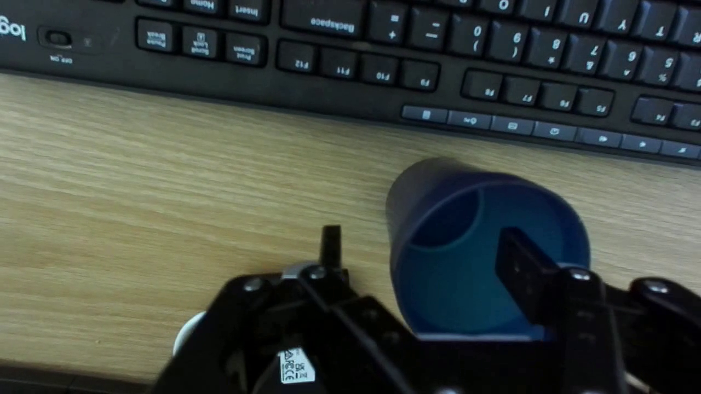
[request] In three-dimensional space, how far apart are the spot at pixel [643, 83] and the black computer keyboard at pixel [350, 66], in cm?
[reply] Around 14.4 cm.
[request] Which object has the greater depth, the spot at pixel [113, 296] or the spot at pixel [643, 83]?
[reply] The spot at pixel [113, 296] lies farther out.
[request] Tell me the distance between the spot at pixel [113, 296] and the spot at pixel [305, 46]. Measure in cm.
[reply] Around 18.2 cm, point to point.
[request] Work out how far the black computer keyboard at pixel [350, 66] is from the camera's viewpoint. Measure in cm.
[reply] 18.3 cm from the camera.
[request] Pick the nearer of the spot at pixel [305, 46] and the spot at pixel [667, 145].
[reply] It looks like the spot at pixel [305, 46] is nearer.
[request] Assess if the spot at pixel [280, 286] is at a larger distance from the camera than the spot at pixel [80, 189].
[reply] No
